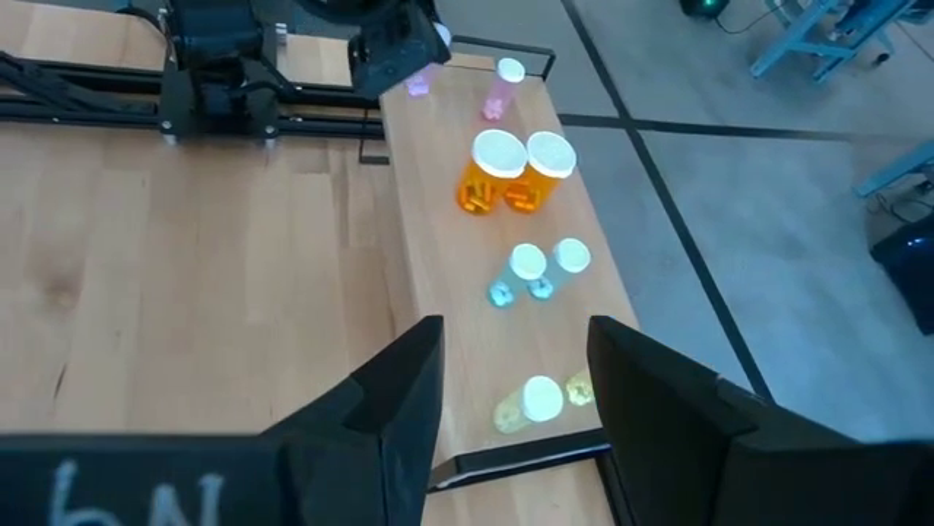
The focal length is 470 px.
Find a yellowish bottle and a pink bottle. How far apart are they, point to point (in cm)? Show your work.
Yellowish bottle: pixel (533, 403), depth ~ 29.0 cm
Pink bottle: pixel (511, 72), depth ~ 45.3 cm
Gap in the image plane ~ 26.8 cm
Depth gap = 45.3 - 29.0 = 16.3 cm
Distance = sqrt(gap in the image plane**2 + depth gap**2) = sqrt(26.8**2 + 16.3**2) = 31.4 cm
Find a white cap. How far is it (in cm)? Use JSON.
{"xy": [552, 155], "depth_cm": 40.4}
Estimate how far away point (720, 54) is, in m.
2.871
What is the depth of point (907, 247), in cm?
216.5
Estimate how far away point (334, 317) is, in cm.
49.5
